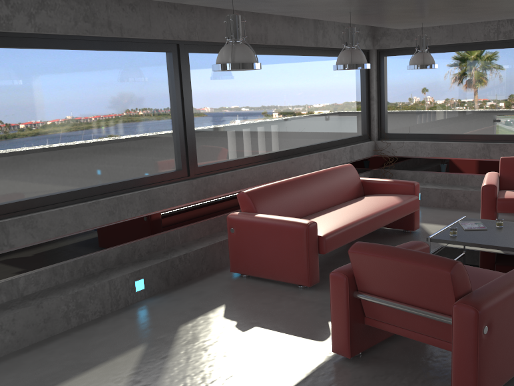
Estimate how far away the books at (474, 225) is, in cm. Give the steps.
Edge pixels: (458, 222), (487, 230)
Actual size ≈ 30.8 cm
Size in the image = √((487 - 458)² + (230 - 222)²) = 30 px
Focal length ≈ 590 px
Distance = focal length × actual size / size in the image = 590 × 30.8 / 30 = 605.7 cm
